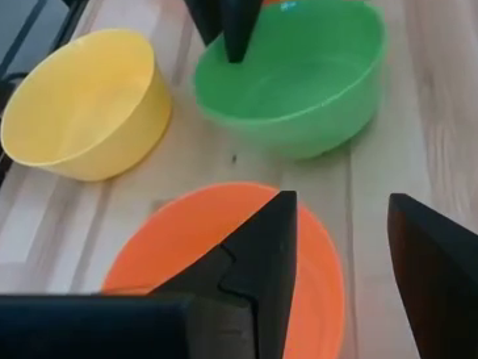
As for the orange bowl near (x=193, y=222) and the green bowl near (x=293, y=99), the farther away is the green bowl.
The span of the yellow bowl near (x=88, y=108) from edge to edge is 4.6 inches.
